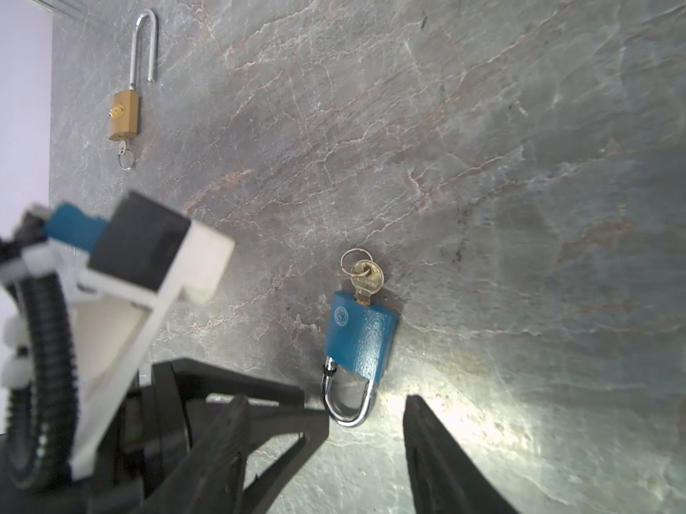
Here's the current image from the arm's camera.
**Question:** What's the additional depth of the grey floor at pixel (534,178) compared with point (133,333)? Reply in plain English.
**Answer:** The range offset of the grey floor at pixel (534,178) beyond point (133,333) is 2.2 centimeters.

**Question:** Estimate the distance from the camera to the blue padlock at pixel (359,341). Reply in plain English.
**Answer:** The distance between the lens and the blue padlock at pixel (359,341) is 15.5 centimeters.

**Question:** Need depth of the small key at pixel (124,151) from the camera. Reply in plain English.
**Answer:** The depth of the small key at pixel (124,151) is 33.1 centimeters.

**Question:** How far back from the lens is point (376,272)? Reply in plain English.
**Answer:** Point (376,272) is at a depth of 16.5 centimeters.

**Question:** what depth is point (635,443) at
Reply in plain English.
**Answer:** Point (635,443) is at a depth of 11.3 centimeters.

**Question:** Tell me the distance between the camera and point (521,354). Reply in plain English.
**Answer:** From the look of it, point (521,354) is 13.1 centimeters from the camera.

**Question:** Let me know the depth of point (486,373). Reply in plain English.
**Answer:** The distance from the camera to point (486,373) is 13.8 centimeters.

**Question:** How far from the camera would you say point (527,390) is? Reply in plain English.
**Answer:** Seen from the camera, point (527,390) lies at a depth of 13.0 centimeters.

